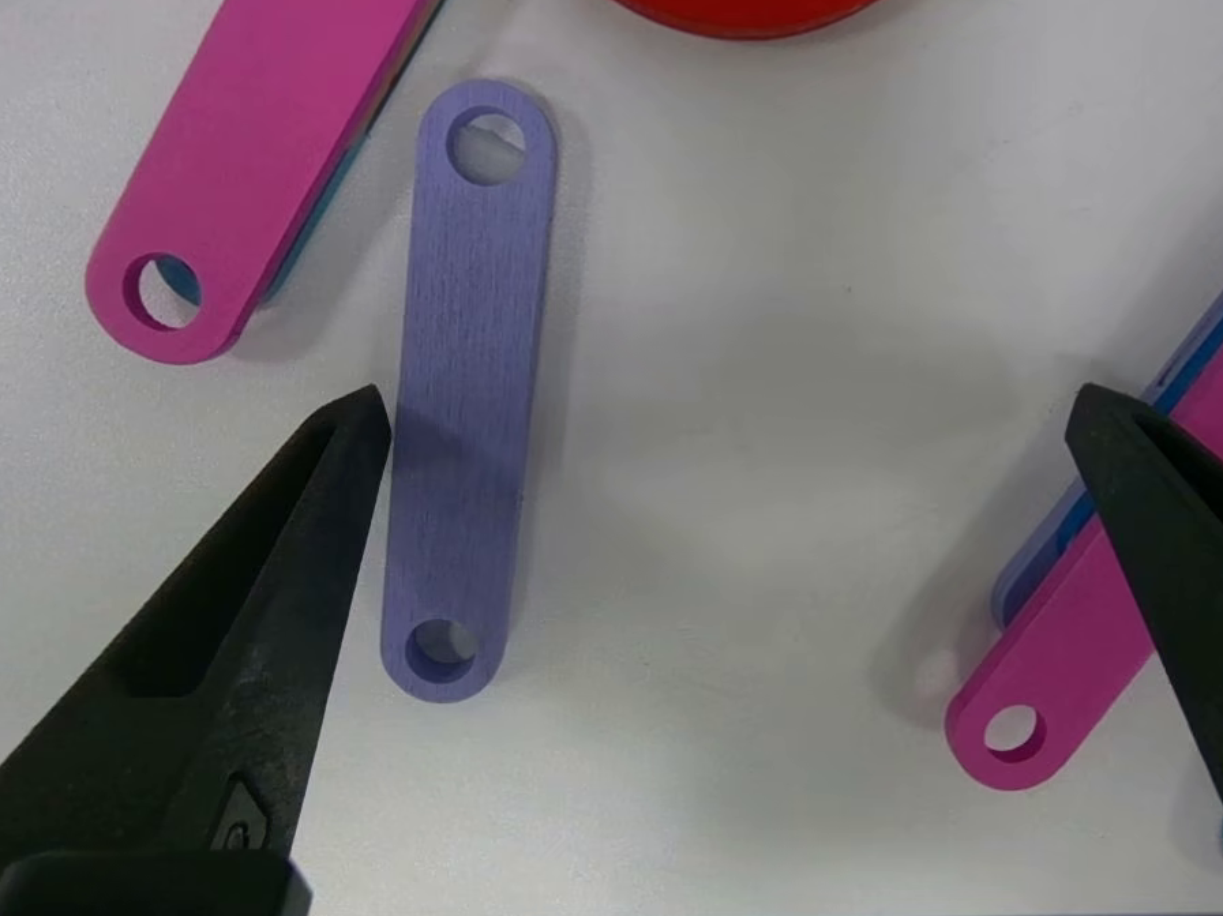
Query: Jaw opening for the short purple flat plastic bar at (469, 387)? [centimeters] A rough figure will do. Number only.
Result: 2
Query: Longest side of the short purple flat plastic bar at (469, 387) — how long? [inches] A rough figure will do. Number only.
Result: 3
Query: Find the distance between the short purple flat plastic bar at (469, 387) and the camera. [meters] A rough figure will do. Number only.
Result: 0.12
